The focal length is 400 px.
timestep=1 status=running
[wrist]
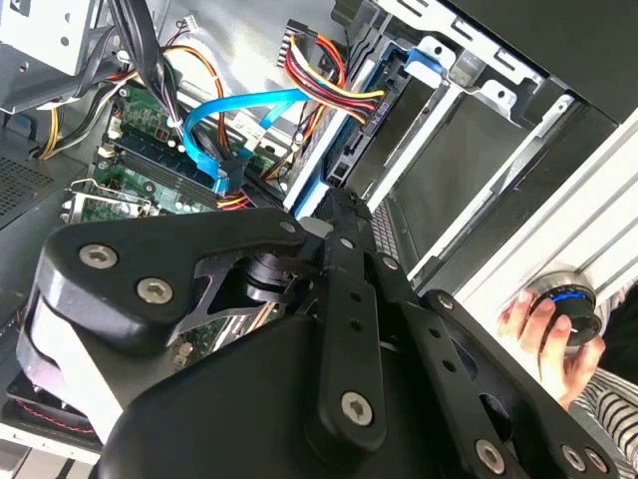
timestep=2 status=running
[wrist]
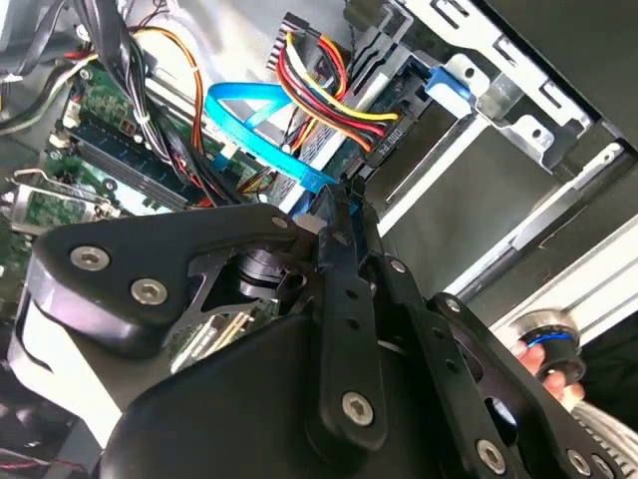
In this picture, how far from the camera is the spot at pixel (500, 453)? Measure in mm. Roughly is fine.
I'd estimate 67 mm.

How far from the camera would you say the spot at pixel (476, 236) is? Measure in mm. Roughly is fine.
I'd estimate 215 mm.

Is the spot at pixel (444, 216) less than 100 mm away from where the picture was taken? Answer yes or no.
no

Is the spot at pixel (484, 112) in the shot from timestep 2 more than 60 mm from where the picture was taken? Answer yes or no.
yes

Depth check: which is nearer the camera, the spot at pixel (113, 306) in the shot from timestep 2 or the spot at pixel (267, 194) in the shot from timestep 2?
The nearer one is the spot at pixel (113, 306) in the shot from timestep 2.

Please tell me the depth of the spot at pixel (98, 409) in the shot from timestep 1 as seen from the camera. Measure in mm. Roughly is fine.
Depth: 63 mm.

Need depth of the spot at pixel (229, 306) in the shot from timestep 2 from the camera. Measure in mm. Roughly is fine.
It's 106 mm away.

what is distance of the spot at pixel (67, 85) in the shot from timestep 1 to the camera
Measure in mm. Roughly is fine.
About 236 mm.

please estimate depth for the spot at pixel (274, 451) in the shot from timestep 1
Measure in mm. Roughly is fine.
The depth is 58 mm.

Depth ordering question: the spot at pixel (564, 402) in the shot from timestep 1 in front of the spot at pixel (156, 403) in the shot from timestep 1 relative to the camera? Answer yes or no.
no

